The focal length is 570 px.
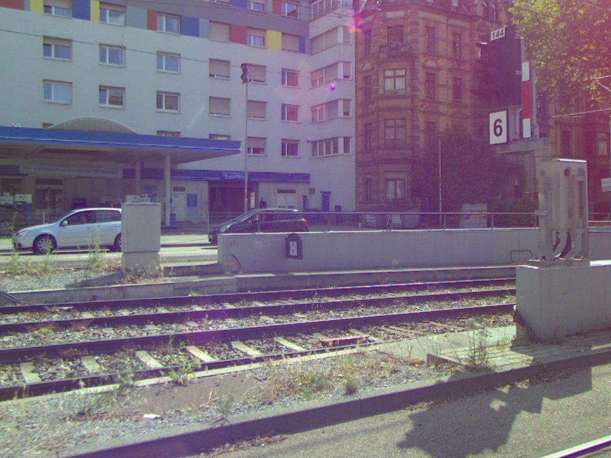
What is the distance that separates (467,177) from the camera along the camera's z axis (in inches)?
1459

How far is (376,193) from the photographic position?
136ft

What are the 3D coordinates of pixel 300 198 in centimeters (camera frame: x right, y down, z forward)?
(-41, -228, 4427)

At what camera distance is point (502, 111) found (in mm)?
6431

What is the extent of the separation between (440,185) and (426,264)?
22196 millimetres

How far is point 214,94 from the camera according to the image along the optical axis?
43.4 meters

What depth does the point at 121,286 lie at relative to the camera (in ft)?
35.2

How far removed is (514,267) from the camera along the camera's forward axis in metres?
16.8

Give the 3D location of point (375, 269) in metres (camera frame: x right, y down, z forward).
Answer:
(1.68, 0.94, 14.07)

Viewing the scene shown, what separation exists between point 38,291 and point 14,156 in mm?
29919

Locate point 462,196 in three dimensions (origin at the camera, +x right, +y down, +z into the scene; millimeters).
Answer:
(9794, -2002, 36148)

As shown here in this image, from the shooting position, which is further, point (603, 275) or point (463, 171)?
point (463, 171)

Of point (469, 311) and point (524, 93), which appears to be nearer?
point (524, 93)

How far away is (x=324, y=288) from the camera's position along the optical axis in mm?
12324

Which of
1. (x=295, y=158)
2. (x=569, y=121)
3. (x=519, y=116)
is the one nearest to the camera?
(x=519, y=116)

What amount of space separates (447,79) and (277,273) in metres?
35.5

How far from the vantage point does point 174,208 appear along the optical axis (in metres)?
42.0

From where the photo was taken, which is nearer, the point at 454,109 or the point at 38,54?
the point at 38,54

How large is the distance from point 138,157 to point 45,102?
7.02 metres

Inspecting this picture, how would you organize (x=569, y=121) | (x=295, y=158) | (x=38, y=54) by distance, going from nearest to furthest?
(x=38, y=54)
(x=295, y=158)
(x=569, y=121)

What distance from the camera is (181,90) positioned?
1642 inches

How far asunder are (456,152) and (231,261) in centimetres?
2662

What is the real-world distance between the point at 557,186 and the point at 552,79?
38562 mm
